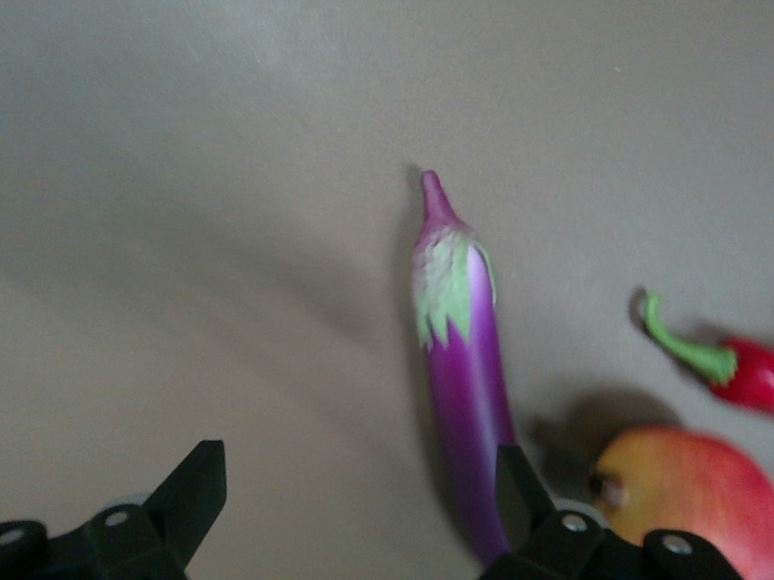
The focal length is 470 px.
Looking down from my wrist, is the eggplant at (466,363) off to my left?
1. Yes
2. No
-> 2.
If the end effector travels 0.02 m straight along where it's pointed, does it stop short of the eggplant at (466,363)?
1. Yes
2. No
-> 1.
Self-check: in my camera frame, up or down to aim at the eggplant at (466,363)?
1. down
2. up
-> 2.
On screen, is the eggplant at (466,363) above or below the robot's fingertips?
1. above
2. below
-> 1.
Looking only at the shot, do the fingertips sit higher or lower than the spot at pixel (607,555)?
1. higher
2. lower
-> 1.
